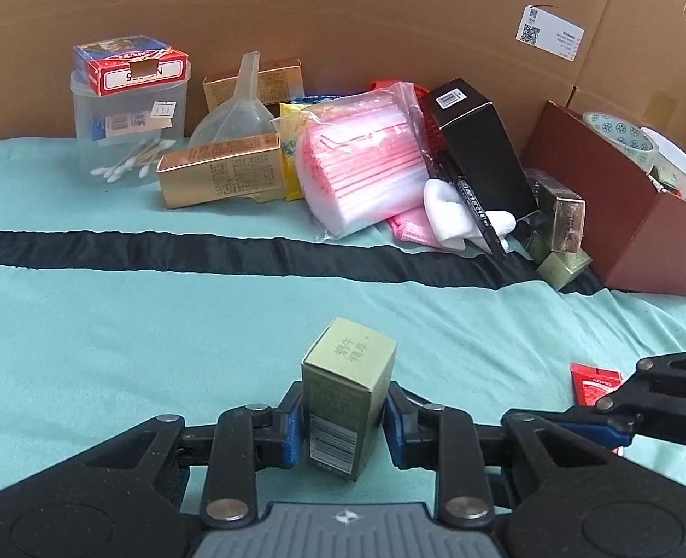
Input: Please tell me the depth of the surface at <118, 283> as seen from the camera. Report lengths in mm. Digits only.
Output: 197
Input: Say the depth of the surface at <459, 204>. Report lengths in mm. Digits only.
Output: 289
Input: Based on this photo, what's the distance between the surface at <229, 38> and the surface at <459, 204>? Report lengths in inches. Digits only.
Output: 9.1
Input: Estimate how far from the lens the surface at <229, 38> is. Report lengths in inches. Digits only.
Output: 11.2
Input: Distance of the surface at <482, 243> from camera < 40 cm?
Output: yes
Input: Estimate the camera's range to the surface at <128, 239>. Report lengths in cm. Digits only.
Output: 22.3
